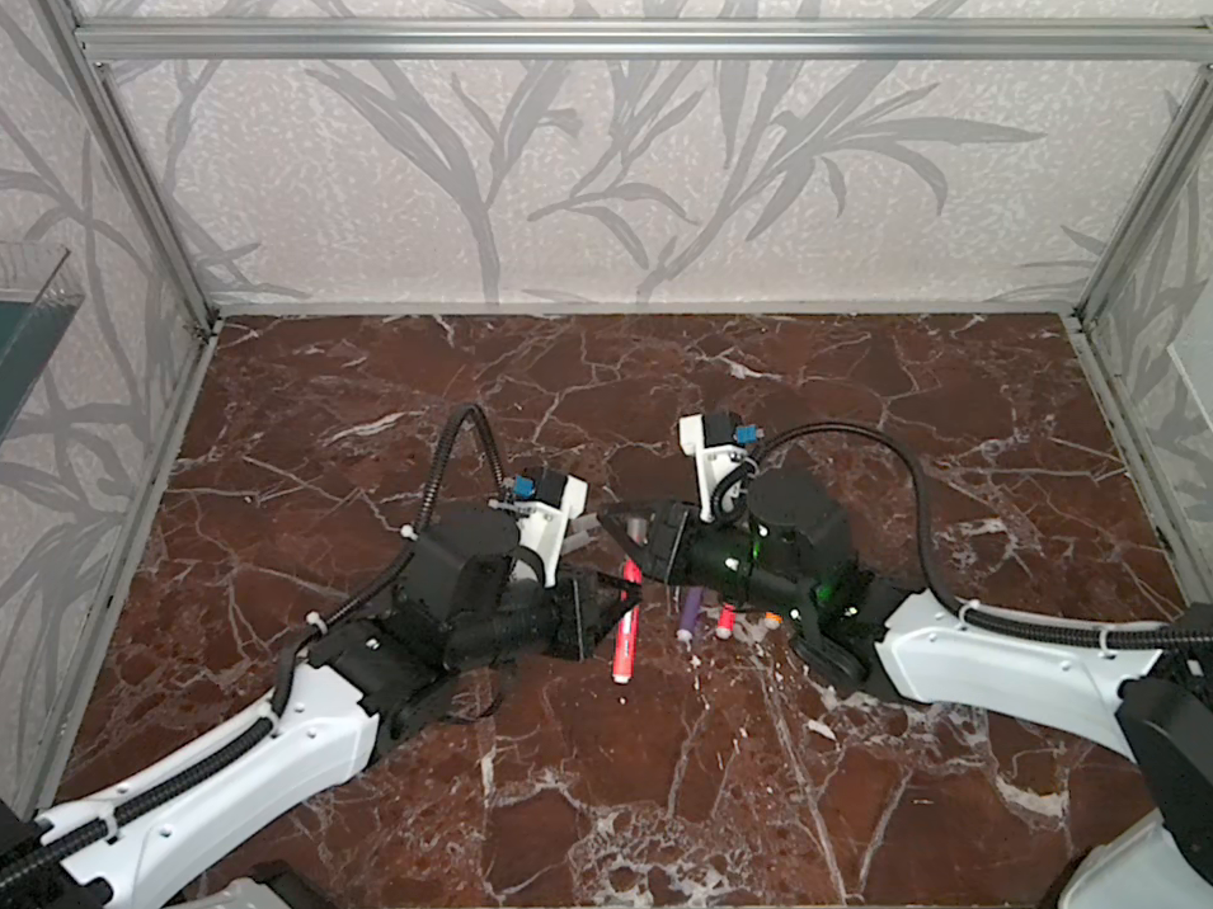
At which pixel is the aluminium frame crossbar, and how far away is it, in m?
(108, 43), 0.955 m
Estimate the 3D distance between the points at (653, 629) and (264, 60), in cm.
73.1
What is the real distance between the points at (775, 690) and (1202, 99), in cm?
78.3
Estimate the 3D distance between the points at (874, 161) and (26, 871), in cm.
103.7
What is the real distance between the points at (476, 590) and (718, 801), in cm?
36.7
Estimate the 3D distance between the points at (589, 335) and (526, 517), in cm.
51.4
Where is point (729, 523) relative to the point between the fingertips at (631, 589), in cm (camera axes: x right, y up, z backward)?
7.8, 6.2, 4.4
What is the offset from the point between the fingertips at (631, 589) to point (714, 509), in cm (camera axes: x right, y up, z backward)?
6.5, 7.4, 4.9
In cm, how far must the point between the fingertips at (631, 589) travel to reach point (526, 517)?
12.7
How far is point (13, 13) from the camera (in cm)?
89.8
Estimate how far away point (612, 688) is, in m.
0.912
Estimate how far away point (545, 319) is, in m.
1.236
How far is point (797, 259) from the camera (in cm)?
123.2
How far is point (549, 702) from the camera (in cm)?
90.4
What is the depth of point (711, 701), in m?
0.904
